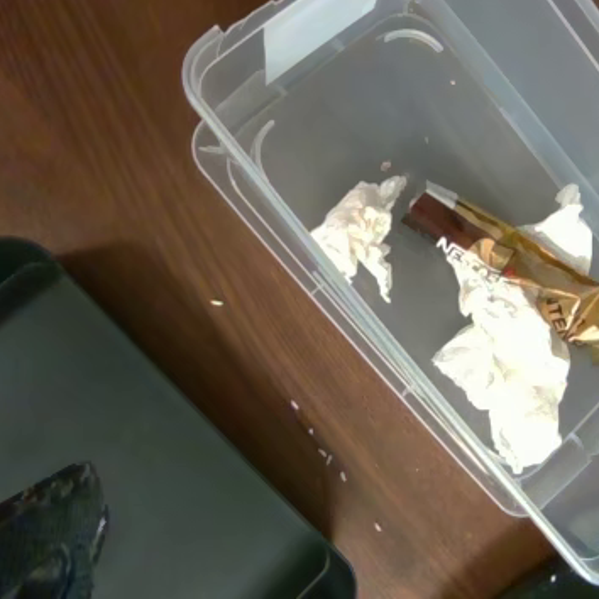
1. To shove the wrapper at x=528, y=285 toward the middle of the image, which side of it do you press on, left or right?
right
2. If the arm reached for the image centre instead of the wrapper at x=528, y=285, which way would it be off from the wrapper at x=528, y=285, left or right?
left
